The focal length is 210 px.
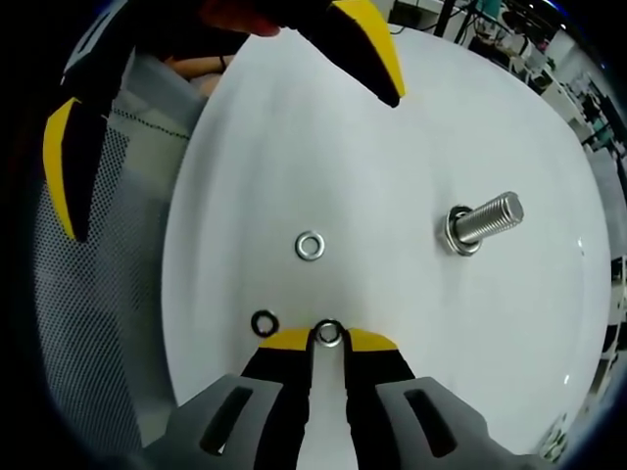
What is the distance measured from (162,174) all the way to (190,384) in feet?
0.629

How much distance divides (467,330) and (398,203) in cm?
11.5

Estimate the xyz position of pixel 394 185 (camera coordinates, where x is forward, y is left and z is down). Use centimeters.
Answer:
(14.5, -5.4, -4.0)

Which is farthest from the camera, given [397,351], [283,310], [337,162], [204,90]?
[204,90]

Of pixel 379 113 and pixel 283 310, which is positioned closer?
pixel 283 310

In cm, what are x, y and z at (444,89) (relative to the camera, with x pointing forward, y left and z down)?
(17.5, -15.4, -18.8)

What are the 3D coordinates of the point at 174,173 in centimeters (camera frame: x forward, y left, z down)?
(16.5, 14.8, -6.7)

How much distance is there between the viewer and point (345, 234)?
0.137 m

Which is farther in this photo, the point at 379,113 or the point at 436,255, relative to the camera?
the point at 379,113

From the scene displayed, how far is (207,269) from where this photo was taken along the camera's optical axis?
13.3cm

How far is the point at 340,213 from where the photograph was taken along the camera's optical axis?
0.460 ft

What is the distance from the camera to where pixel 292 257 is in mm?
134

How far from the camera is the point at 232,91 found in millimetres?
174

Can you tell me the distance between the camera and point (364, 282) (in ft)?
0.428

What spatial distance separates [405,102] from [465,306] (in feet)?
0.646

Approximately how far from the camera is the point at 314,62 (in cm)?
18.2

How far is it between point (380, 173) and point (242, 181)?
0.105 meters

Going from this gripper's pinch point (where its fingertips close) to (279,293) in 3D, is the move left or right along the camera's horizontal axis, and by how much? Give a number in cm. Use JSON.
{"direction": "left", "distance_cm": 3.1}

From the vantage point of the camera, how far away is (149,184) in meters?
0.140

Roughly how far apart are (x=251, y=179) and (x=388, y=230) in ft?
0.350

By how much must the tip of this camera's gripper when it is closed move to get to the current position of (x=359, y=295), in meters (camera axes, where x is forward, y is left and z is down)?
(0.003, -0.020, -0.026)

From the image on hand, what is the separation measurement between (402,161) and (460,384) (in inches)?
7.58

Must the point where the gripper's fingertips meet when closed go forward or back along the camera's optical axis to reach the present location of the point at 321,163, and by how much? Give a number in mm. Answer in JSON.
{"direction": "forward", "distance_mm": 23}

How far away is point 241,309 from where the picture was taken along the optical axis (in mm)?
127

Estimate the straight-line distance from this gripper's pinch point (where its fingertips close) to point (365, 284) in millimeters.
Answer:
41

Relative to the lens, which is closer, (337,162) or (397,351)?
(397,351)

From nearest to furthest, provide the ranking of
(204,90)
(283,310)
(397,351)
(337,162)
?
(397,351) → (283,310) → (337,162) → (204,90)
